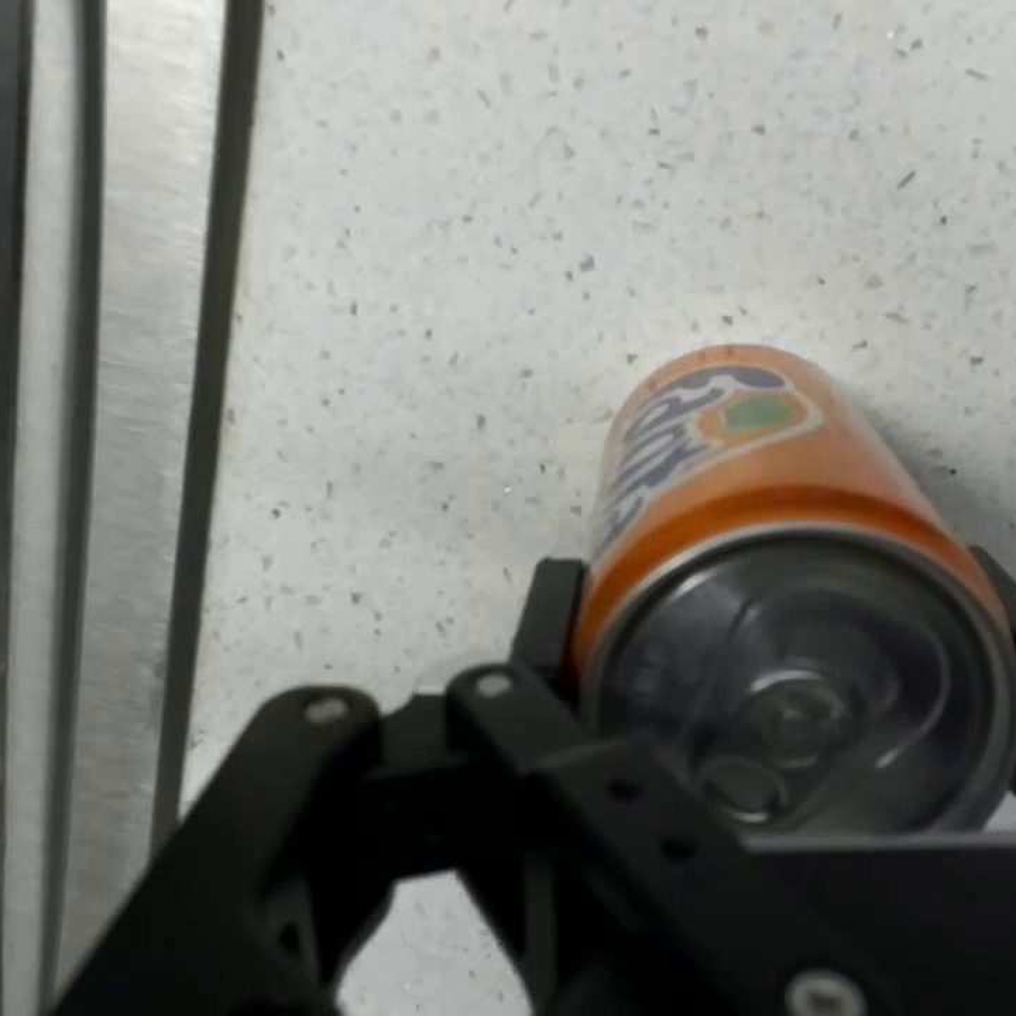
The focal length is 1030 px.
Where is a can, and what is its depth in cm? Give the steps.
Pixel: (793, 654)
Opposite edges: (586, 589), (992, 589)
Size in pixels = 992 - 586 = 406 px
True size ≈ 5.1 cm
Distance from the camera = focal length · true size / size in pixels = 1030 · 5.1 / 406 = 12.9 cm
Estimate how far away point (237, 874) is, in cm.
9.2
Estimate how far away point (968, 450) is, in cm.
21.6
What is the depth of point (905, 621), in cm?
13.0
